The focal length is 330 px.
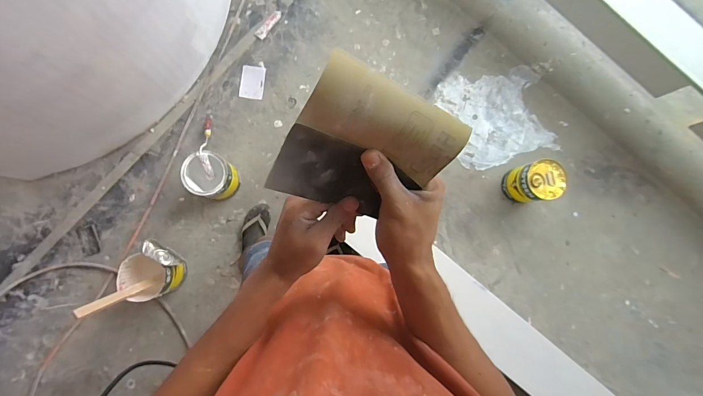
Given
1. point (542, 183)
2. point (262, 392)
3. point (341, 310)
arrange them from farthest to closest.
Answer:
point (542, 183), point (341, 310), point (262, 392)

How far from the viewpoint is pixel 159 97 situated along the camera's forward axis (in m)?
1.330

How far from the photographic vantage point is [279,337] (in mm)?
362

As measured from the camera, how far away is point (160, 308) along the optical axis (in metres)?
1.376

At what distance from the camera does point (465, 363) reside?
37.3 cm

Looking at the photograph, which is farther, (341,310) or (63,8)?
(63,8)

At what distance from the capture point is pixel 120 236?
1.372 m

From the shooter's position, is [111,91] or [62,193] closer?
[111,91]

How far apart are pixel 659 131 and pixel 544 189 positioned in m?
0.835

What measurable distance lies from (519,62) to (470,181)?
2.141 feet

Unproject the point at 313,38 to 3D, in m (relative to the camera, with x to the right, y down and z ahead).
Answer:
(-0.176, -0.742, 1.531)

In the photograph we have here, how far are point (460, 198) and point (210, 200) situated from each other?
3.652 feet

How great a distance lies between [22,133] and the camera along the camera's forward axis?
1044 millimetres

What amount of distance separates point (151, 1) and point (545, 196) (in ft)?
5.111

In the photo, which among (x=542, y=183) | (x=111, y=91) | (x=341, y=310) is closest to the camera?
(x=341, y=310)

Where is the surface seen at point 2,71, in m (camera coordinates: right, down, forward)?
(-0.900, -0.325, 0.846)

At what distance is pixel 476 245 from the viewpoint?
58.55 inches

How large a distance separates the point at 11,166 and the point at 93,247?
1.322 ft

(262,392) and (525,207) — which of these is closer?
(262,392)

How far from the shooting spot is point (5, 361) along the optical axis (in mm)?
1335

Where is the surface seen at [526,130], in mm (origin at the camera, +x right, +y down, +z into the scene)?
(850, -326, 1594)

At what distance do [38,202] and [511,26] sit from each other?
2.260 metres

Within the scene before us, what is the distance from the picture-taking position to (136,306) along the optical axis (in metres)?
1.372
